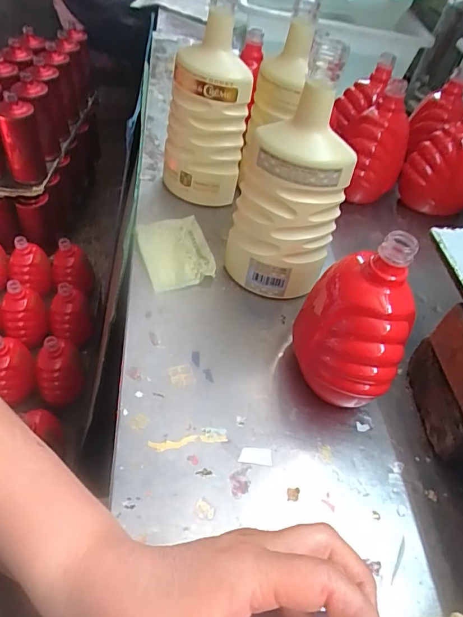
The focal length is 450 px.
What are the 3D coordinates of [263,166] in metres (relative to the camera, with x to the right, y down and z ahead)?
(0.030, -0.136, 0.428)

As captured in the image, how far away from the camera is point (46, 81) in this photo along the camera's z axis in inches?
43.70

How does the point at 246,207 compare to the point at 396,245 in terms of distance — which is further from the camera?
the point at 246,207

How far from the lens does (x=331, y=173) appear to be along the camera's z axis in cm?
40.9

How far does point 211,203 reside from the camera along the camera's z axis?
2.070 feet

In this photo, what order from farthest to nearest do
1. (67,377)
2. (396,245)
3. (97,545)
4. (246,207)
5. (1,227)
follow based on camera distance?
(1,227), (67,377), (246,207), (396,245), (97,545)

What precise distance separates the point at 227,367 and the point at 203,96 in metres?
0.315

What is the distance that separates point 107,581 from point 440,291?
0.483m

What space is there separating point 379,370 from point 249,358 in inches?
5.45

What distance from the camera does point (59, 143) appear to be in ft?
4.066

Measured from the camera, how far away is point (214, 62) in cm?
49.1

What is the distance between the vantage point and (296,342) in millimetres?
448

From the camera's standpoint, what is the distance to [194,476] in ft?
1.208

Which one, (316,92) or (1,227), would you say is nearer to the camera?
(316,92)

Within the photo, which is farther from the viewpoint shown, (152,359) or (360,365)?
(152,359)

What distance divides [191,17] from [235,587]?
1.153 m

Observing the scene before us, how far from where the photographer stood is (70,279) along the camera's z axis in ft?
3.642

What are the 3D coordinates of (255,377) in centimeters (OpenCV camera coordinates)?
(2.4, 6.9, 44.6)

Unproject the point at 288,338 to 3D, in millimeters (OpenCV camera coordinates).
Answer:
(61, 32, 484)

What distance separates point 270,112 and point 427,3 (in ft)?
2.153

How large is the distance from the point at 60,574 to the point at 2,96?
109.4cm

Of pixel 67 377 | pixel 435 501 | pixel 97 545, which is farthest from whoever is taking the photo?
pixel 67 377

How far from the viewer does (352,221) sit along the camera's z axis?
0.653 m
